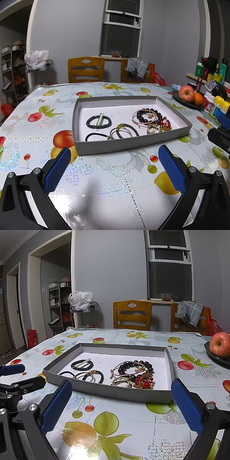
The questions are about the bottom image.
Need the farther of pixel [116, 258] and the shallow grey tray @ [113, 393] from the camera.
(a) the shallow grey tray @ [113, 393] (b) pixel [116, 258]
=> b
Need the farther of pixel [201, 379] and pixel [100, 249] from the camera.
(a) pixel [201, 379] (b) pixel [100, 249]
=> b
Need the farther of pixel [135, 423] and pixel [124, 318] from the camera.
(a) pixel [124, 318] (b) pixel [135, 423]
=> a
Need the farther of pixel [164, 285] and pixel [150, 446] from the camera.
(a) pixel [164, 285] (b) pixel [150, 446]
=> a
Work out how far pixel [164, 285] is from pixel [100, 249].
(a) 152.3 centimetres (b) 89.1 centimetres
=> b
